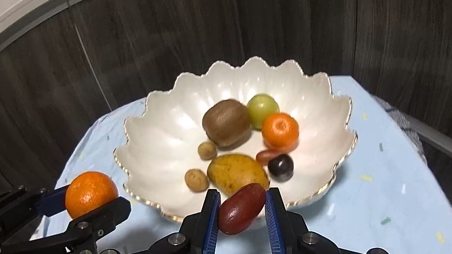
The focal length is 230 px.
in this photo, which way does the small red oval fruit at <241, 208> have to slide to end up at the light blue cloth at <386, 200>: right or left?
Right
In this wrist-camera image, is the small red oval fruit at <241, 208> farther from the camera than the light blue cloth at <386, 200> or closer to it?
Closer
